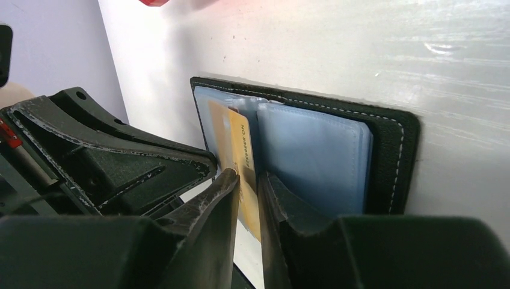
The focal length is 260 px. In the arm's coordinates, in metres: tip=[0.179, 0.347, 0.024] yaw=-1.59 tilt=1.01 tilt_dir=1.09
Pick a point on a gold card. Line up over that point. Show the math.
Gold card: pixel (240, 150)
Spot straight below the gripper: (248, 175)
Gap right in the picture: about -0.007 m
Gap up in the picture: about 0.013 m
Picture right, in the arm's axes = (cos(yaw), sin(yaw)) = (cos(-1.59), sin(-1.59)) = (-0.019, -1.000)
Picture up, in the arm's axes = (-sin(yaw), cos(yaw)) = (1.000, -0.019)
Move = gap right * picture right + gap up * picture up = -0.007 * (-0.019, -1.000) + 0.013 * (1.000, -0.019) = (0.013, 0.007) m
Goal = tip + move = (0.179, 0.347) + (0.013, 0.007) = (0.192, 0.354) m
Length of the move = sqrt(0.013^2 + 0.007^2) = 0.015 m
Lined up before moving (within 0.02 m)? 0.015 < 0.02, so yes
